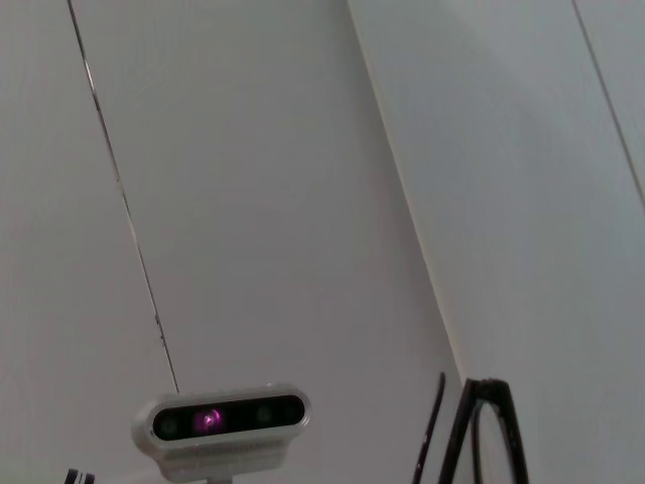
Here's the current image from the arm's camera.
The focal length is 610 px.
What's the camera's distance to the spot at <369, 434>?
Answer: About 0.813 m
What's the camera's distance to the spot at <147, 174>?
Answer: About 0.753 m
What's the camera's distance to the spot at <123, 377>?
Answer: About 0.726 m
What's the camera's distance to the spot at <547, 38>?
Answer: About 0.456 m
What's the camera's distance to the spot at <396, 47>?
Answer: About 0.658 m
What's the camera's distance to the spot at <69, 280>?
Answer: About 0.717 m
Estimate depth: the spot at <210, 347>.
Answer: About 0.758 m
